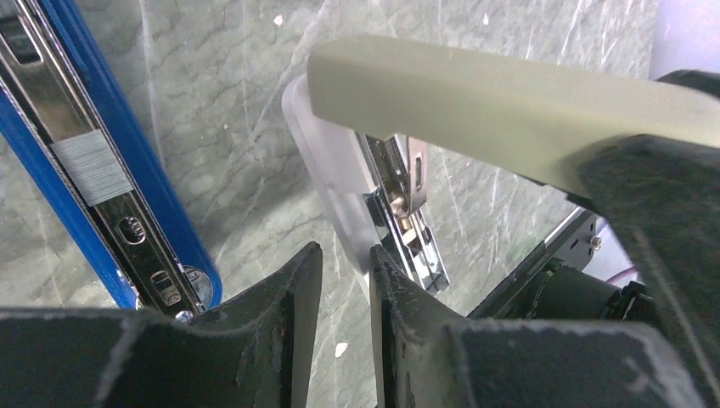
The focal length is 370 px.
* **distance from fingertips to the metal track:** 3 centimetres
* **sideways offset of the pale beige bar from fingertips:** right 4 centimetres
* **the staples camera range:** 10 centimetres
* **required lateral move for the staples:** left
